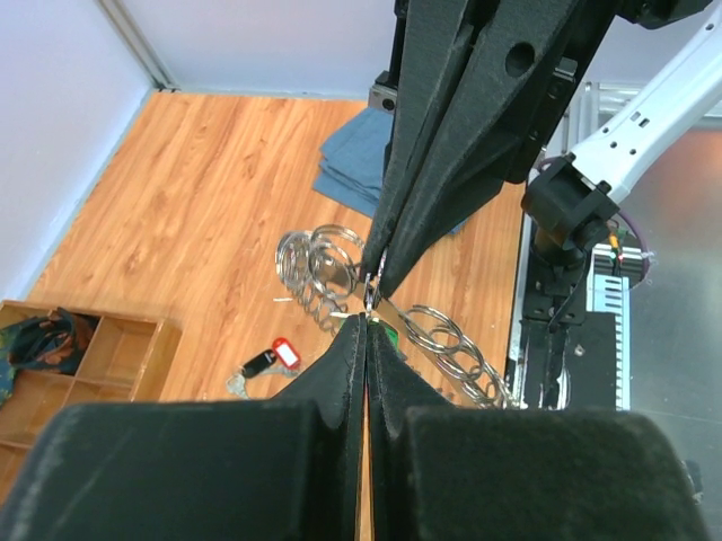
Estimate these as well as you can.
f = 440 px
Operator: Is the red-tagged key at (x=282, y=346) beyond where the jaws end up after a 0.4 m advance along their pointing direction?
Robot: no
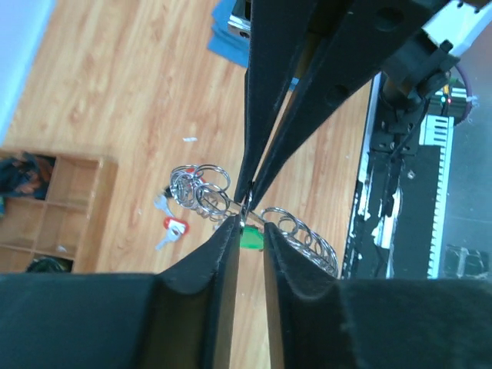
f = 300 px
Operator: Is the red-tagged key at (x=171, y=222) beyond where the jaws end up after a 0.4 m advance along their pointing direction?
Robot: no
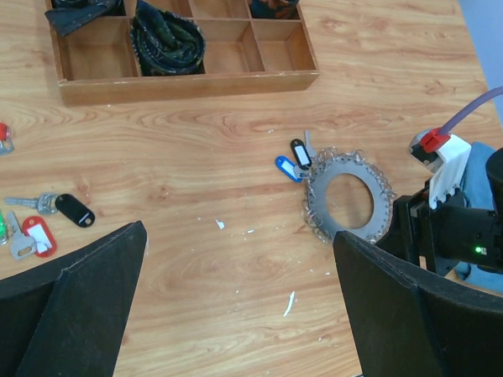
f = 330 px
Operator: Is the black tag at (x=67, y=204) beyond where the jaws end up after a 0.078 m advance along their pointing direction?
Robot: yes
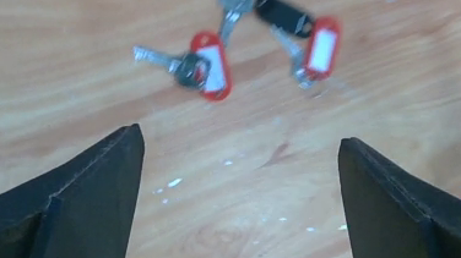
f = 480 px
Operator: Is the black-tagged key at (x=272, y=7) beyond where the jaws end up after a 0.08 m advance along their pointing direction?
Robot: yes
